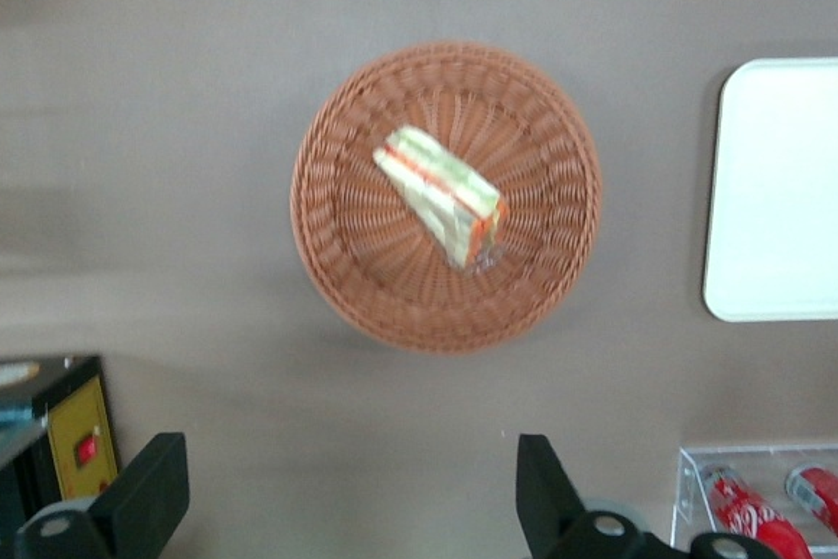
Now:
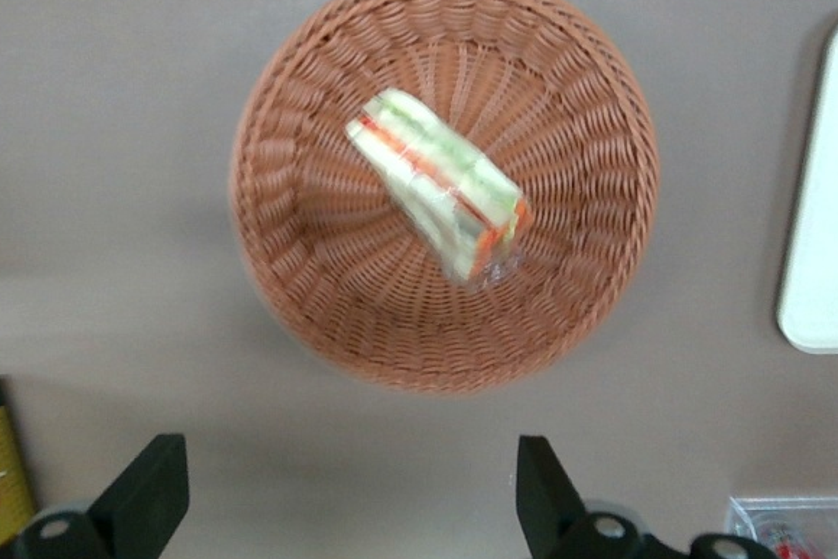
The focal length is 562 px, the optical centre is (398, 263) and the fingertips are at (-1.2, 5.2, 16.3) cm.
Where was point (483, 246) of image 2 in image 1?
[475, 234]
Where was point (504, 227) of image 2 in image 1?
[489, 219]
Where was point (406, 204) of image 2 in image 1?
[419, 207]
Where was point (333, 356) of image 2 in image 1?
[363, 325]
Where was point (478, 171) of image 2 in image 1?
[470, 180]
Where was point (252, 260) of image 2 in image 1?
[305, 251]
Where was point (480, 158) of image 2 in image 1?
[471, 172]
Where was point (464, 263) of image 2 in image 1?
[461, 250]
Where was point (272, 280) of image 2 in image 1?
[319, 267]
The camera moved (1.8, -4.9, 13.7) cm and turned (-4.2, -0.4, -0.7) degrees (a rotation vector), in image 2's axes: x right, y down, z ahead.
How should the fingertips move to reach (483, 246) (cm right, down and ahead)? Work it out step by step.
In image 1: (475, 234)
Lens distortion: small
Without the rotation = (475, 234) rotated by (4.2, 0.4, 0.7) degrees = (480, 193)
Disparity in y = 193 - 246 = -53 px
Pixels from centre = 193 - 263 = -70 px
Depth = (focal length · move down - pixels from centre · move ahead) / disparity = (562 · (-4.9) - (-70) · 13.7) / (-53) = (-2753.8 - (-959)) / (-53) = -1794.8 / (-53) = 33.9 cm
Right of the camera = (x - centre x) · depth / focal length = (483 - 398) · 33.9 / 562 = 5.1 cm
Down from the camera = (y - centre y) · depth / focal length = (246 - 263) · 33.9 / 562 = -1.0 cm
From the fingertips = (right, down, depth) - fingertips = (5.1, -1.0, 33.9) - (-1.2, 5.2, 16.3) = (6.3, -6.2, 17.6) cm
Between the fingers? no
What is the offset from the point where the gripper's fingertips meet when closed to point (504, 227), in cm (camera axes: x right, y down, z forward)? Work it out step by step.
In image 1: (489, 219)
Lens distortion: small
Without the rotation = (489, 219) rotated by (4.2, 0.4, 0.7) degrees = (495, 178)
Disparity in y = 178 - 227 = -49 px
Pixels from centre = 178 - 263 = -85 px
Depth = (focal length · move down - pixels from centre · move ahead) / disparity = (562 · (-4.9) - (-85) · 13.7) / (-49) = (-2753.8 - (-1164.5)) / (-49) = -1589.3 / (-49) = 32.4 cm
Right of the camera = (x - centre x) · depth / focal length = (504 - 398) · 32.4 / 562 = 6.1 cm
Down from the camera = (y - centre y) · depth / focal length = (227 - 263) · 32.4 / 562 = -2.1 cm
From the fingertips = (right, down, depth) - fingertips = (6.1, -2.1, 32.4) - (-1.2, 5.2, 16.3) = (7.3, -7.3, 16.1) cm
Between the fingers? no
